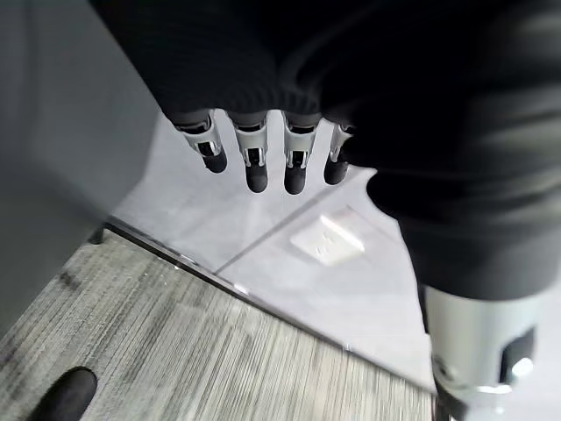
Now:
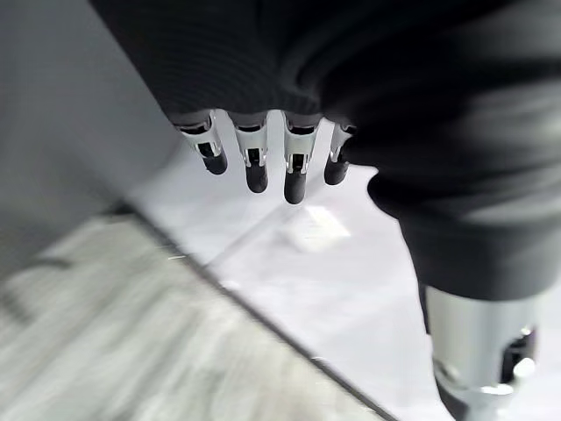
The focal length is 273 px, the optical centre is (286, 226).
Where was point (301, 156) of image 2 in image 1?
on the gripper
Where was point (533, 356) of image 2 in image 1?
on the gripper
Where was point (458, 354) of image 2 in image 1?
on the gripper
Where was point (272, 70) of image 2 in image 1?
on the gripper
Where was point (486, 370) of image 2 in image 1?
on the gripper
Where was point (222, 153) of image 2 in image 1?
on the gripper
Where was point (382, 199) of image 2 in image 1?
on the gripper
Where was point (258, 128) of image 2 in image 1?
on the gripper
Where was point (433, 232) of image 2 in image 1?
on the gripper
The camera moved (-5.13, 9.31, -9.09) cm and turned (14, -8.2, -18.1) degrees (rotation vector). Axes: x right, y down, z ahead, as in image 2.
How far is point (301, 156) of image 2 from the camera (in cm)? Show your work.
Same point in image 1: it moves with the camera, so can't triangulate
Estimated depth ≈ 14.8 cm
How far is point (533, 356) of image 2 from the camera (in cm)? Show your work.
Same point in image 1: it moves with the camera, so can't triangulate
Estimated depth ≈ 8.2 cm
